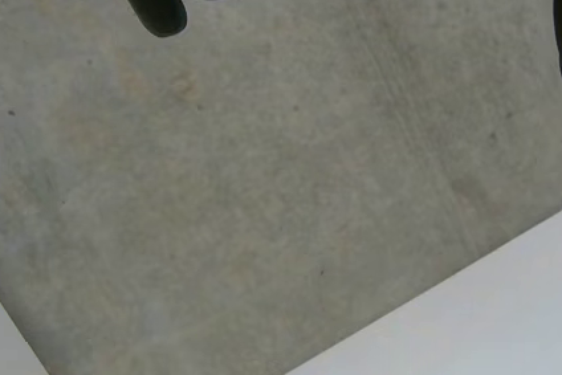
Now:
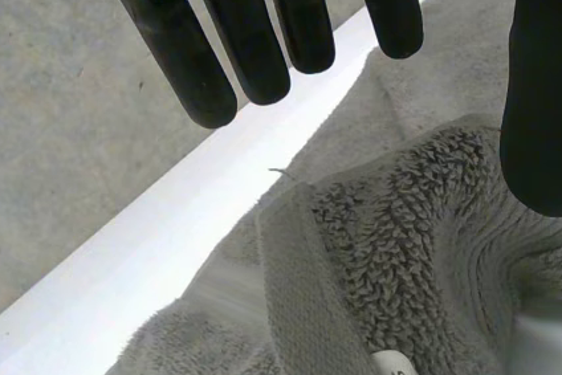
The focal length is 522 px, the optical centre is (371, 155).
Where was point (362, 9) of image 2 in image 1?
[528, 233]
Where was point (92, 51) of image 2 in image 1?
[291, 240]
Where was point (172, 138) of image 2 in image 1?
[336, 322]
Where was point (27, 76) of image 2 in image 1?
[239, 254]
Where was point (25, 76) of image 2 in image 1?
[238, 253]
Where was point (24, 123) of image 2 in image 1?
[227, 291]
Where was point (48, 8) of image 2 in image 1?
[268, 203]
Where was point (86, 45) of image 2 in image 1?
[288, 235]
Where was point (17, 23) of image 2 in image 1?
[244, 212]
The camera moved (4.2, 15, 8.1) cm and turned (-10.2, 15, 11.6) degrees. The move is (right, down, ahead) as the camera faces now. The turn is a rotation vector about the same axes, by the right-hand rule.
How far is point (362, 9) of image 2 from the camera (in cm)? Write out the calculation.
Match in image 1: (528, 233)
Lens distortion: small
Without the rotation = (528, 233) rotated by (10.2, -15, -11.6) degrees = (389, 120)
Shift in y = 120 − 9 = 111 px
Pixels from centre = 120 − 155 = -35 px
Depth = (focal length × move down − pixels from centre × move ahead) ÷ shift = (522 × 15 − (-35) × 8.1) ÷ 111 = (7830 − (-283.5)) ÷ 111 = 8113.5 ÷ 111 = 73.1 cm
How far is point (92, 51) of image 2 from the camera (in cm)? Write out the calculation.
Match in image 1: (291, 240)
Lens distortion: small
Without the rotation = (291, 240) rotated by (10.2, -15, -11.6) degrees = (156, 179)
Shift in y = 179 − 51 = 128 px
Pixels from centre = 179 − 155 = 24 px
Depth = (focal length × move down − pixels from centre × move ahead) ÷ shift = (522 × 15 − 24 × 8.1) ÷ 128 = (7830 − 194.4) ÷ 128 = 7635.6 ÷ 128 = 59.7 cm
